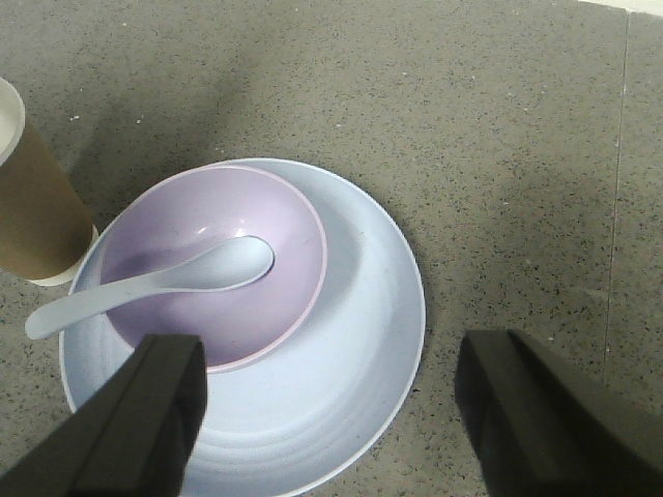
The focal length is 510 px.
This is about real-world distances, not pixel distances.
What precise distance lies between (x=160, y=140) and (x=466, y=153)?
0.821ft

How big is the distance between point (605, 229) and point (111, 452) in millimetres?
381

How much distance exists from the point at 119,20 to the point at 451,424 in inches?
18.31

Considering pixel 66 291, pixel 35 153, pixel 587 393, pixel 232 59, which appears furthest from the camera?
pixel 232 59

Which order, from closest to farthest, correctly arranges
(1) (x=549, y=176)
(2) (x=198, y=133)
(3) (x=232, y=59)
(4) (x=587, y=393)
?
(4) (x=587, y=393), (1) (x=549, y=176), (2) (x=198, y=133), (3) (x=232, y=59)

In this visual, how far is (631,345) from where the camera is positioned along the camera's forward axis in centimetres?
33.4

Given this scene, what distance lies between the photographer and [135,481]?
0.220 ft

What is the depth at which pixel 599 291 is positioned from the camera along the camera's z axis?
1.155 ft

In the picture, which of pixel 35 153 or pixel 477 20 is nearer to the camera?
pixel 35 153

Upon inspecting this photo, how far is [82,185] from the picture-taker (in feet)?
1.32

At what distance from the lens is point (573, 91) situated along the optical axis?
441 millimetres

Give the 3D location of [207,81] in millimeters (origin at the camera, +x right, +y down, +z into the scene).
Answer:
(-112, -134, 457)

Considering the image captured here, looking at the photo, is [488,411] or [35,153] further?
[35,153]

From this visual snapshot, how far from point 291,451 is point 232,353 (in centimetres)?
6.5

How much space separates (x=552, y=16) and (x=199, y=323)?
426 mm

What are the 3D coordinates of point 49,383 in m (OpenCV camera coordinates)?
(-0.180, 0.097, 0.327)

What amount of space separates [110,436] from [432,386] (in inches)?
10.64

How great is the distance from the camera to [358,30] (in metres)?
0.49

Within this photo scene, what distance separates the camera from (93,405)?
0.08 metres

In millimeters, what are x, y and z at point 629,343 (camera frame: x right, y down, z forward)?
(191, 72, 334)

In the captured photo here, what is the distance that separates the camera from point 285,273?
13.69 inches

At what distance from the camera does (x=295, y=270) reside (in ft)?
1.13

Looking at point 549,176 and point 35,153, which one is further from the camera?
point 549,176
